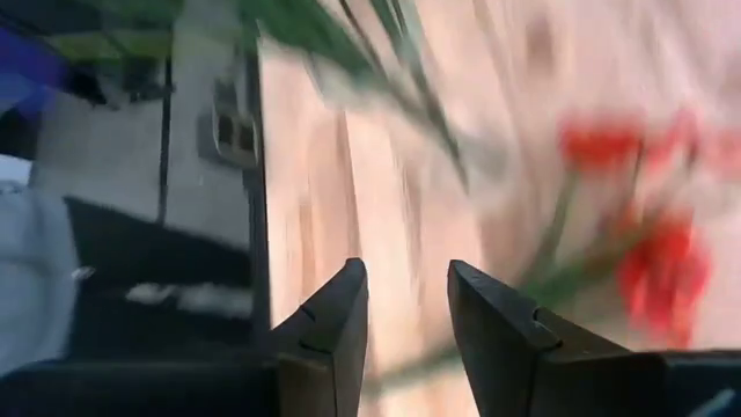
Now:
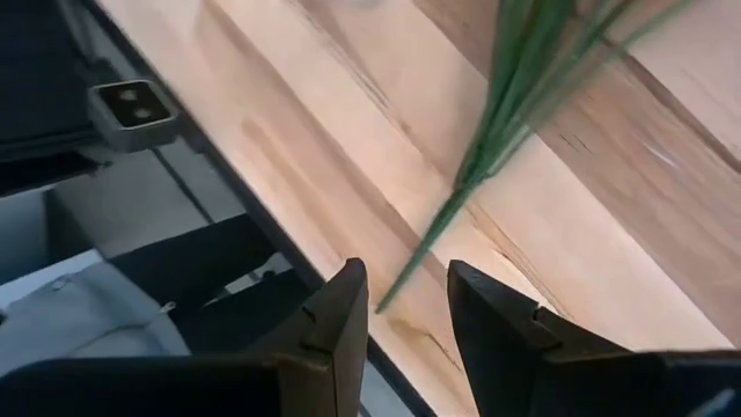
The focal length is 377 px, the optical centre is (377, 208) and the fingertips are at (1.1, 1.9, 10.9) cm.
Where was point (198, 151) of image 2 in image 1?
[248, 191]
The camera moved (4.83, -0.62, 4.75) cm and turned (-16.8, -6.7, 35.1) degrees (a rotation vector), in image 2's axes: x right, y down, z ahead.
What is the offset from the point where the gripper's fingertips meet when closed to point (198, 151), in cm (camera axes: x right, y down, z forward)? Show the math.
Same point in image 1: (248, 191)
Lens distortion: small
Corrected for the turn = (248, 191) rotated by (16.8, 6.7, -35.1) degrees = (271, 151)
Disparity in x = 271 - 198 = 73 px
Pixels from centre = 271 - 377 = -106 px
Depth = (focal length * move right - pixels from centre * move ahead) / disparity = (377 * 4.83 - (-106) * 4.75) / 73 = (1820.91 - (-503.5)) / 73 = 2324.41 / 73 = 31.8 cm
Right of the camera ~ -15.3 cm
Down from the camera ~ -4.9 cm
Offset = (right, down, depth) - fingertips = (-15.3, -4.9, 31.8) - (1.1, 1.9, 10.9) = (-16.4, -6.8, 20.9) cm
Would closing now pinch that exact spot? no
